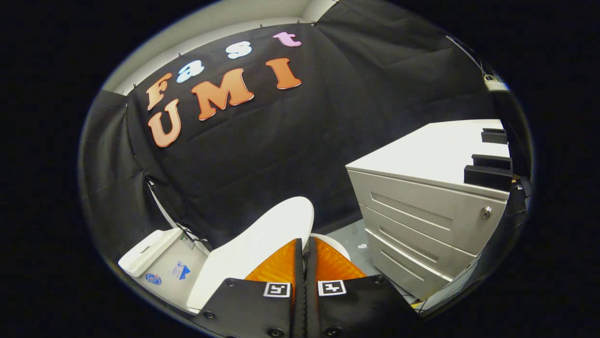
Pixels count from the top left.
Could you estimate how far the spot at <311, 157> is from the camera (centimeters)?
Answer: 101.6 cm
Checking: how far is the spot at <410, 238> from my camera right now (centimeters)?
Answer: 24.7 cm
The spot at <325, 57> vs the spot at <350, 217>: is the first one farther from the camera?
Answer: no
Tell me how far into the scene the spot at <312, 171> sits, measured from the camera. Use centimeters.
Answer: 104.3 cm
